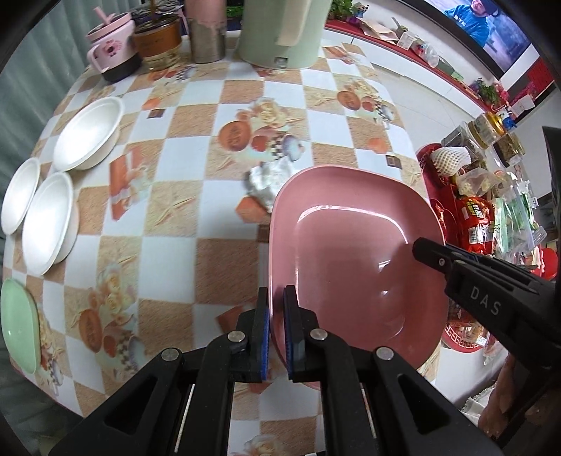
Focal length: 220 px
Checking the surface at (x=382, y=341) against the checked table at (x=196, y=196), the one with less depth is the surface at (x=382, y=341).
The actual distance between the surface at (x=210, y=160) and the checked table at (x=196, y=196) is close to 4.9 centimeters.
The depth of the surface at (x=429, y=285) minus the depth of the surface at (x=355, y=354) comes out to 6.9 centimeters.
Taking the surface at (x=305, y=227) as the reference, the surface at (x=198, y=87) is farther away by 11.5 centimeters.
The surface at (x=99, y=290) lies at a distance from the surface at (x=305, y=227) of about 23.1 centimeters.
